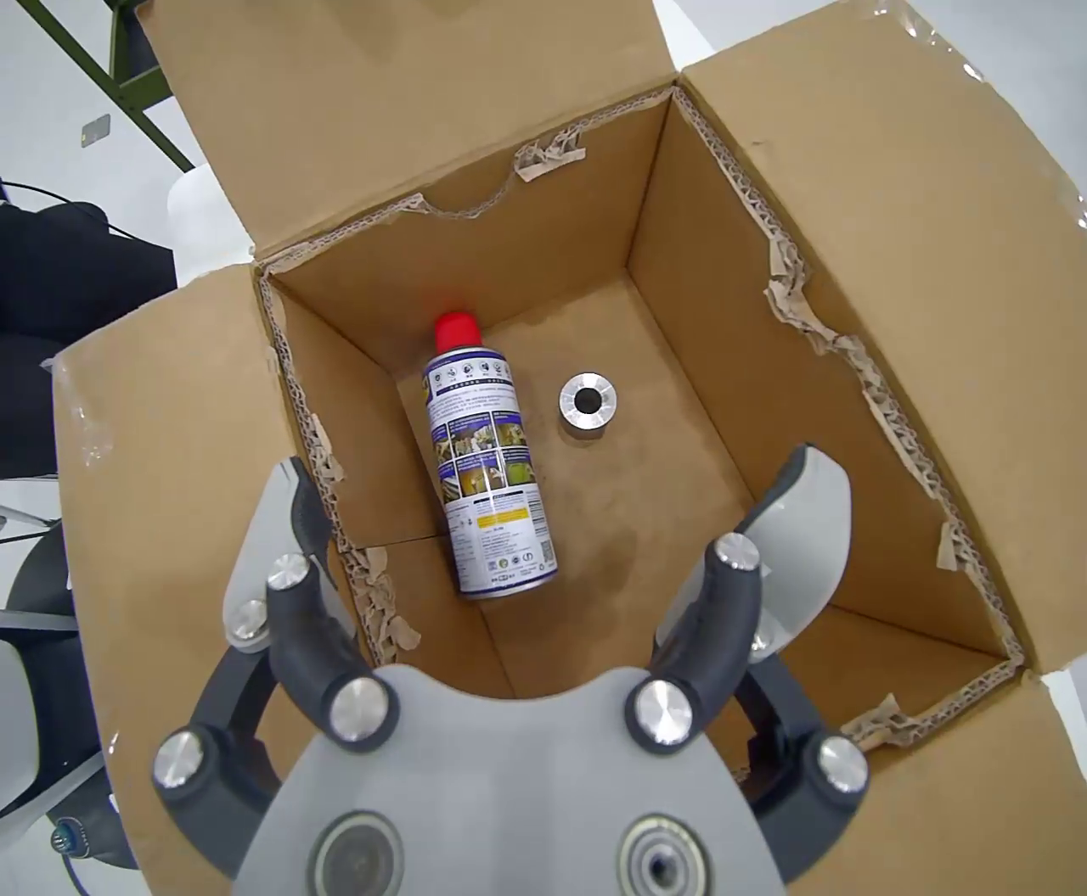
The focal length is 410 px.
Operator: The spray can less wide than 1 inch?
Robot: No
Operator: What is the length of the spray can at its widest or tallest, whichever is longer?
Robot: 7.6 inches
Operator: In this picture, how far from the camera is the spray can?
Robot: 9.9 inches
